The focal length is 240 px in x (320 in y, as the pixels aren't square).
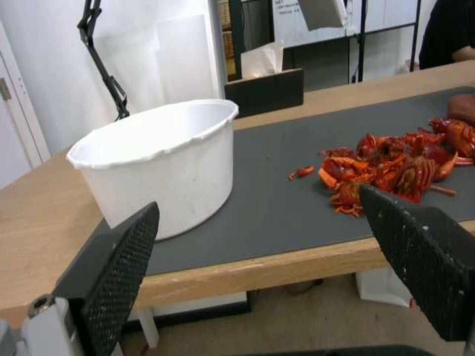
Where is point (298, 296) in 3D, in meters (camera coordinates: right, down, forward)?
(0.289, 0.417, 1.169)

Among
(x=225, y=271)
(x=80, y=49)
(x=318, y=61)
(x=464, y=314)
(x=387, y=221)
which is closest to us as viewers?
(x=464, y=314)

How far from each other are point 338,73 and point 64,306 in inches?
115.73

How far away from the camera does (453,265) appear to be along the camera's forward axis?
6.5 cm

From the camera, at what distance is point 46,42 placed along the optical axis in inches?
29.77

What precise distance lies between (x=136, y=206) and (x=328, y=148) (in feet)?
1.040

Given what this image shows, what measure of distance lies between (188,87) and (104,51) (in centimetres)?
28.5

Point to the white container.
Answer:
(162,158)

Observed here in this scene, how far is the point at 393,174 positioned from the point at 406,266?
253mm

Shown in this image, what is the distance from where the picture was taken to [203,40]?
2.513 feet

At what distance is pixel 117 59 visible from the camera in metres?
0.791

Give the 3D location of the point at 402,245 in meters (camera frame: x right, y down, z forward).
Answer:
(0.057, 0.017, 0.084)

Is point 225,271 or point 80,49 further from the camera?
point 80,49

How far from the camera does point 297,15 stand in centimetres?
225.3

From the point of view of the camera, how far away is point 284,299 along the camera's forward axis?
116.1 centimetres

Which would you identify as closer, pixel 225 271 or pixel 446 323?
pixel 446 323

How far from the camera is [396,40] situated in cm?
250.1

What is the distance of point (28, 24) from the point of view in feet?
2.420
